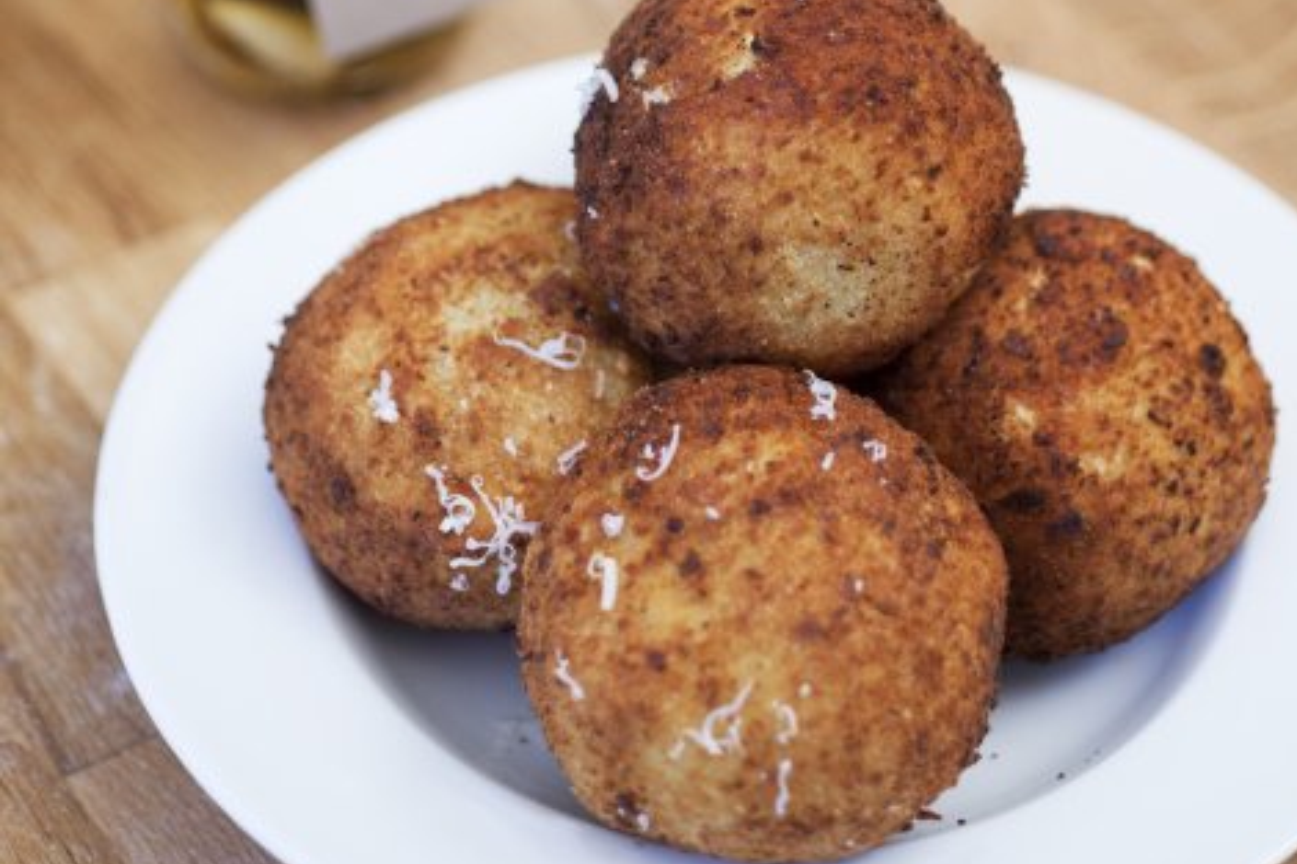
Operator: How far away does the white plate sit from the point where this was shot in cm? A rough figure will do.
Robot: 55cm
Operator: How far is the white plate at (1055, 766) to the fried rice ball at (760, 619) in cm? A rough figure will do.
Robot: 8cm
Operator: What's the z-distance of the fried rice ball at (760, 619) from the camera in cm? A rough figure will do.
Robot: 49cm
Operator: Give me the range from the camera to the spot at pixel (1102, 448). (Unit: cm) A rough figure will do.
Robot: 53cm
